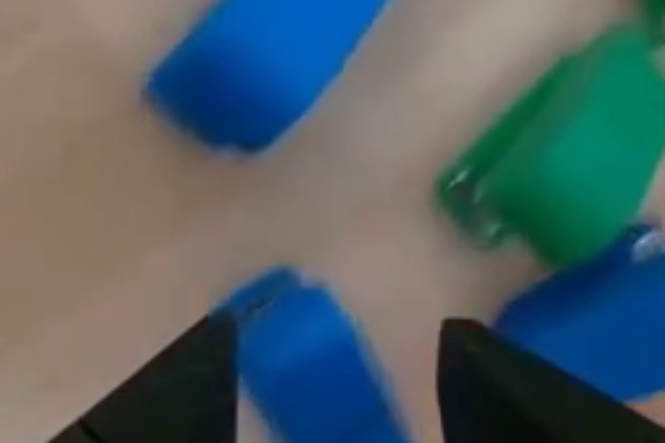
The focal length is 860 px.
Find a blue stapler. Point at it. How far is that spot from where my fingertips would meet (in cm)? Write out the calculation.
Where the fingertips would meet: pixel (350, 360), depth ~ 10.9 cm
Blue stapler: pixel (323, 399), depth ~ 11.9 cm
Ahead = object depth - fingertip depth = 11.9 - 10.9 = 1.0 cm
Right of the fingertips ~ -0.3 cm
Down from the fingertips ~ 0.7 cm
Distance = sqrt(ahead**2 + right**2 + down**2) = sqrt(1.0**2 + (-0.3)**2 + 0.7**2) = 1.3 cm
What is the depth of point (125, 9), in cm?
12.6
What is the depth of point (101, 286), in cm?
13.0
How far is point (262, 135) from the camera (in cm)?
11.3
